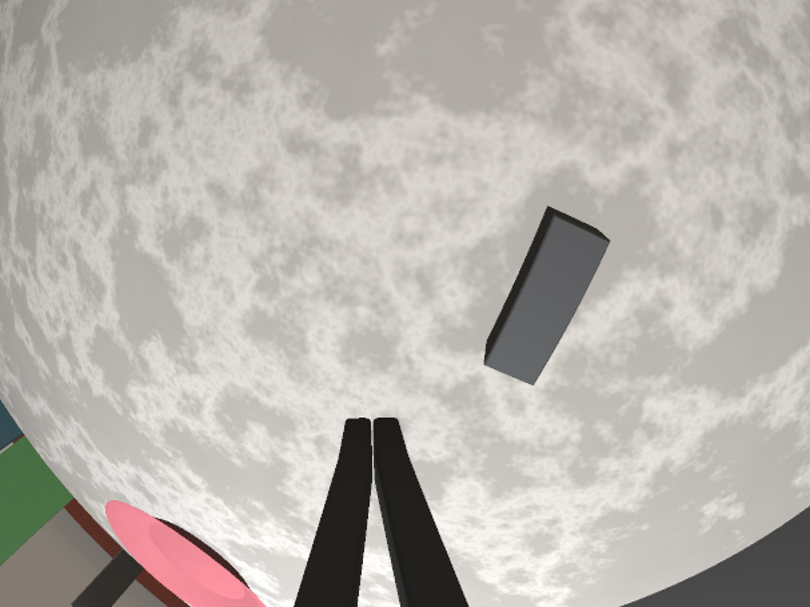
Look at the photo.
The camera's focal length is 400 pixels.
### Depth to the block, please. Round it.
I'd estimate 0.10 meters.

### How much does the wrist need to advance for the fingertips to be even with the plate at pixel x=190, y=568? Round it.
About 0.07 meters along the axis.

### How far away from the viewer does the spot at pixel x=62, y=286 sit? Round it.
The spot at pixel x=62, y=286 sits about 0.21 meters away.

